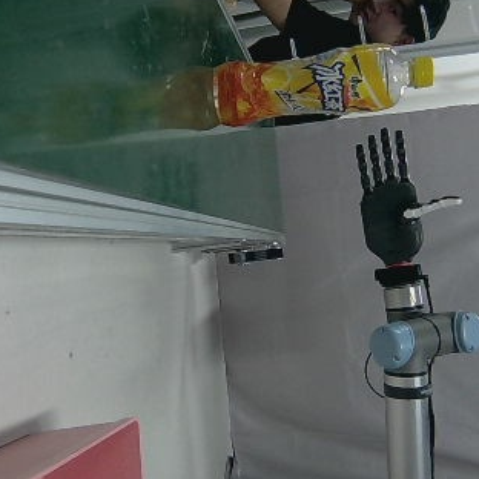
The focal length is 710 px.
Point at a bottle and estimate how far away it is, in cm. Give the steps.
Pixel: (366, 77)
Edge pixels: (296, 61), (301, 114)
Apparent span = sqrt((301 - 296)**2 + (114 - 61)**2) = 53 px
Actual span ~ 5.6 cm
Distance from the camera = focal length * actual span / apparent span = 710 * 5.6 / 53 = 75.0 cm
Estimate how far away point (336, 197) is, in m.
1.697
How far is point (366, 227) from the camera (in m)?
1.394
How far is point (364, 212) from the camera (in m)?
1.398
